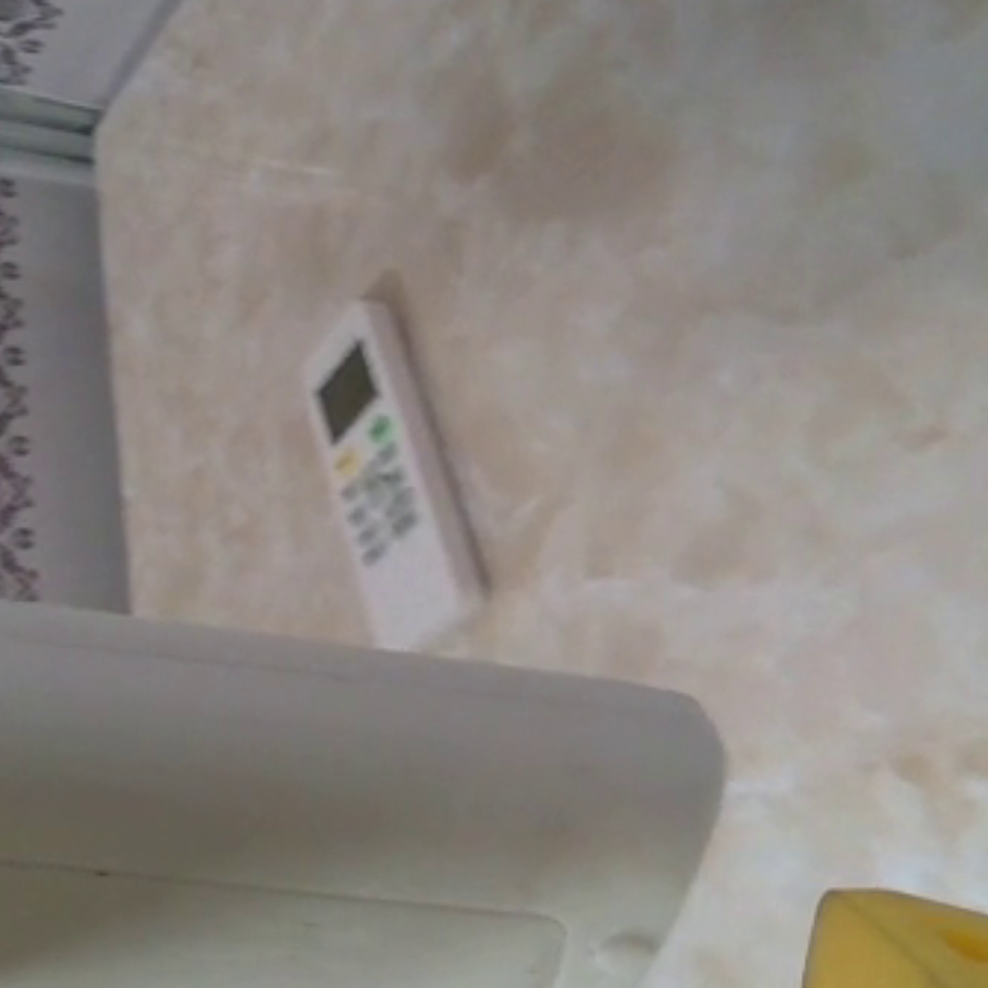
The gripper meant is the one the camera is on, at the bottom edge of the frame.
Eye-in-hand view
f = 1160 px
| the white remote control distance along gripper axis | 309 mm |
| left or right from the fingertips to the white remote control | right |
